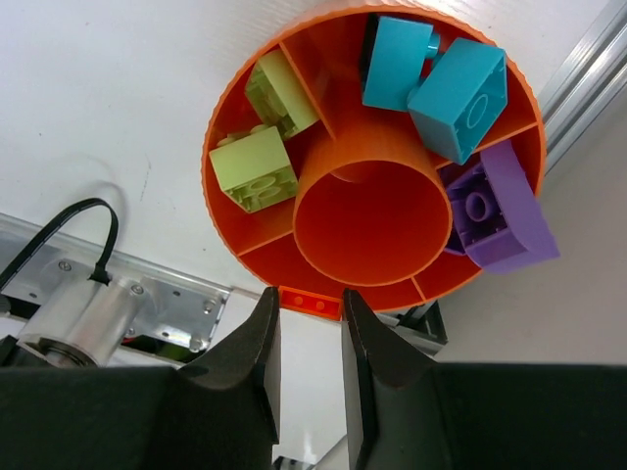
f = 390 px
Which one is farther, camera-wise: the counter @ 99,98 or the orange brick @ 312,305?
the counter

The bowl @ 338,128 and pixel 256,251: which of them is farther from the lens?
pixel 256,251

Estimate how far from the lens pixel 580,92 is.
244 millimeters

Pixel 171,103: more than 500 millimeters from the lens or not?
nope

